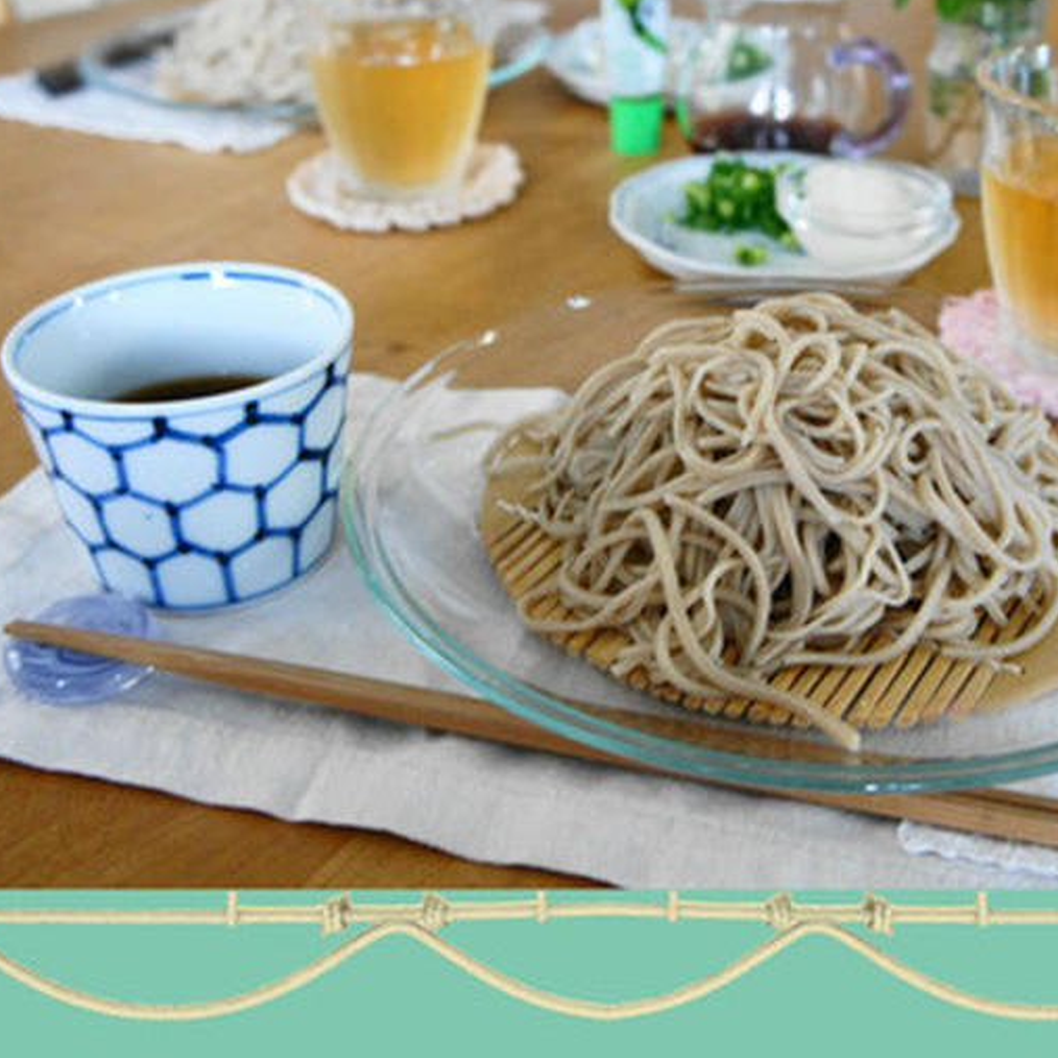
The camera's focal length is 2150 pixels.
How long is the small white plate at x=716, y=251, as best you can tell? Use a full sentence. The physical length of the small white plate at x=716, y=251 comes to roughly 10.5 centimeters.
How wide must the gripper open to fit around the blue and white cup at x=193, y=449? Use a full sentence. A gripper closing on the blue and white cup at x=193, y=449 needs an opening of about 8.2 centimeters.
Nearer to camera: the small white plate at x=716, y=251, or the bamboo draining mat? Use a full sentence. Checking the small white plate at x=716, y=251 against the bamboo draining mat, the one with less depth is the bamboo draining mat.
